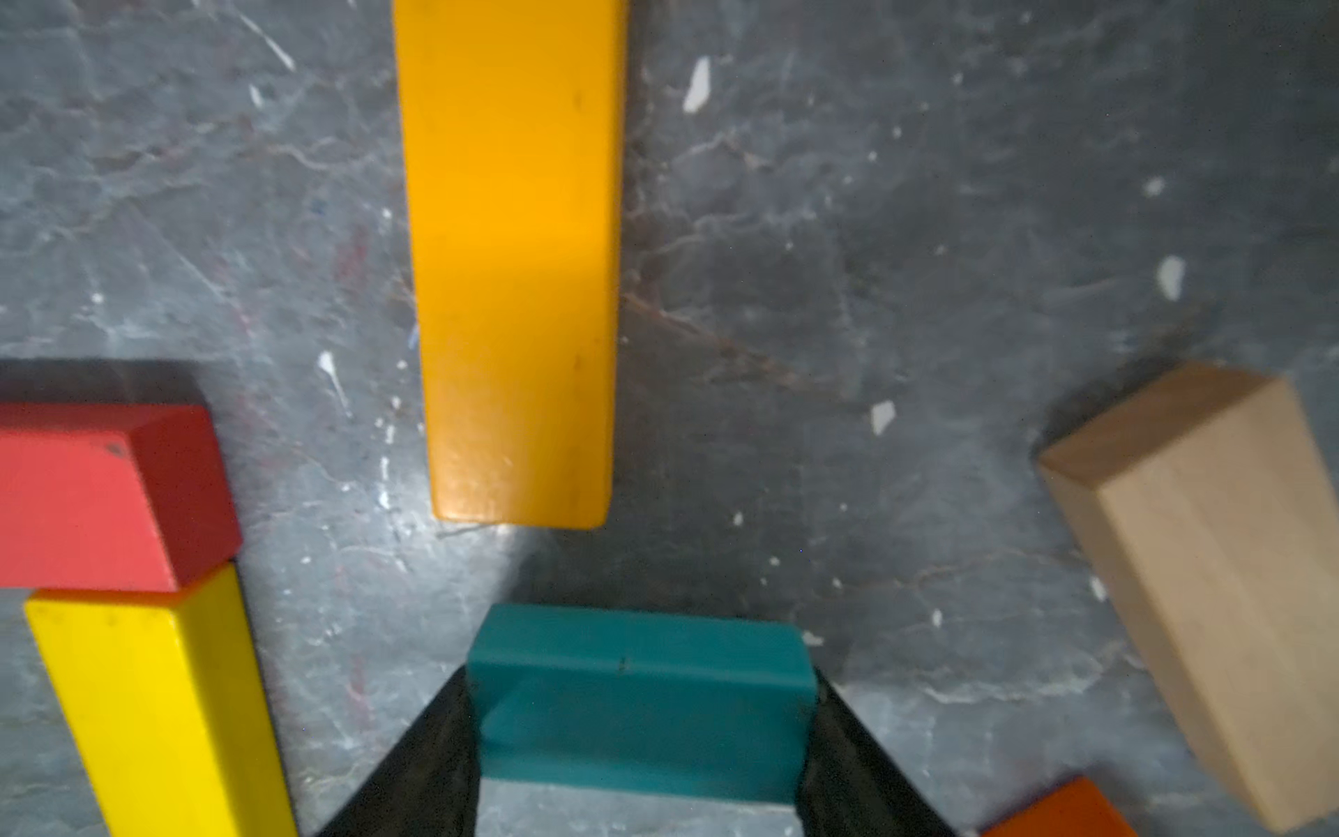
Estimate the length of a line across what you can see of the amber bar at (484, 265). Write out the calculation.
True span ≈ 3.0 cm
Edges: (412, 265), (618, 265)
Apparent span = 618 - 412 = 206 px
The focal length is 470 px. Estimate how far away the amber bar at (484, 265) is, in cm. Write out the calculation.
Depth = focal length * true span / apparent span = 470 * 3.0 / 206 = 6.8 cm
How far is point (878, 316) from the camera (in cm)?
8.3
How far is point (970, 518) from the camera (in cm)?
9.3
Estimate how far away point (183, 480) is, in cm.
8.6
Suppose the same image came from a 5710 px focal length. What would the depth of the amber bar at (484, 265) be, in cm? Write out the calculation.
Depth = focal length * true span / apparent span = 5710 * 3.0 / 206 = 83.2 cm
